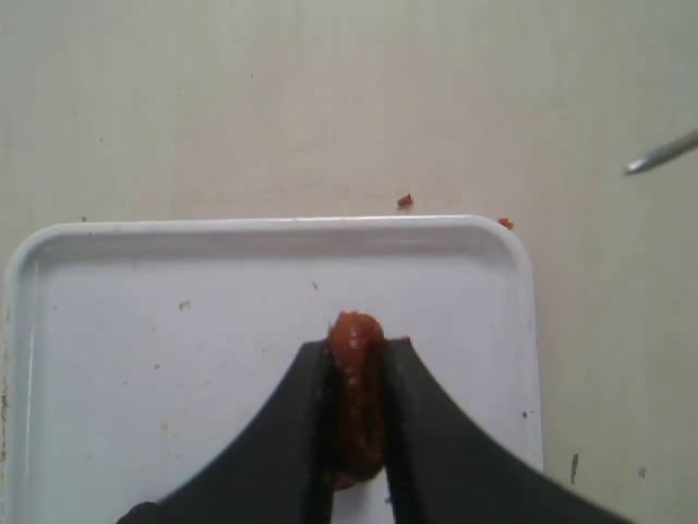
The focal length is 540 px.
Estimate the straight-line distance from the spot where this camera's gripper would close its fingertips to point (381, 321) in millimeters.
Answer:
152

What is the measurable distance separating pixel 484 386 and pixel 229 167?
171 millimetres

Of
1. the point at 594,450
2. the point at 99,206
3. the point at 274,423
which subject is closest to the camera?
the point at 274,423

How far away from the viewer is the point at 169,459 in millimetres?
266

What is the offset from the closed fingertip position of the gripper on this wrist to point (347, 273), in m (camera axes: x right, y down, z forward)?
(-0.002, -0.014, 0.155)

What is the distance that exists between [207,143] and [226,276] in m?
0.072

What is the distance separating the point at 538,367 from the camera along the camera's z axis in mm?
265

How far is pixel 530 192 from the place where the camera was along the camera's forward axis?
27.7 centimetres

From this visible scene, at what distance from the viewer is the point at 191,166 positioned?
28.5cm

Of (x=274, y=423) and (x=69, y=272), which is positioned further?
(x=69, y=272)

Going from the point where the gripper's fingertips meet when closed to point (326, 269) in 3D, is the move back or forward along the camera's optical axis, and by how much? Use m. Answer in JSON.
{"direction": "forward", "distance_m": 0.155}

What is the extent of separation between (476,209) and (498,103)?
0.058m

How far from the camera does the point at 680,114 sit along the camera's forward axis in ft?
0.912

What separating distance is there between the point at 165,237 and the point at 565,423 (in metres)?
0.218

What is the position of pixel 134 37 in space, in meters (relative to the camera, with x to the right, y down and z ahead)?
(-0.115, -0.109, 0.294)

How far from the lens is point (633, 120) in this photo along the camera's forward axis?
0.914ft

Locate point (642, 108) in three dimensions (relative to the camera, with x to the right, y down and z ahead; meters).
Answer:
(0.152, -0.066, 0.279)

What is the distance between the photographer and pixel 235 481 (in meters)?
0.068

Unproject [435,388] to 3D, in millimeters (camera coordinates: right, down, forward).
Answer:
(15, 26, 93)

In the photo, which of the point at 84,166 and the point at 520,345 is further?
the point at 84,166

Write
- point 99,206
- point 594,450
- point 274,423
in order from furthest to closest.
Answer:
point 99,206 > point 594,450 > point 274,423

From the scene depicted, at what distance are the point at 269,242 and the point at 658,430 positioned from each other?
210 millimetres

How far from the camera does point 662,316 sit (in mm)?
267

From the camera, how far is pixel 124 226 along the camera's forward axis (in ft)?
0.894

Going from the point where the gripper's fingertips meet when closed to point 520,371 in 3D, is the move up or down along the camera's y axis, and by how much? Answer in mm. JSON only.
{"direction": "down", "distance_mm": 33}

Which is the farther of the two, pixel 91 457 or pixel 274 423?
pixel 91 457

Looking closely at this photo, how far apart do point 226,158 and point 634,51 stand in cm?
22.1
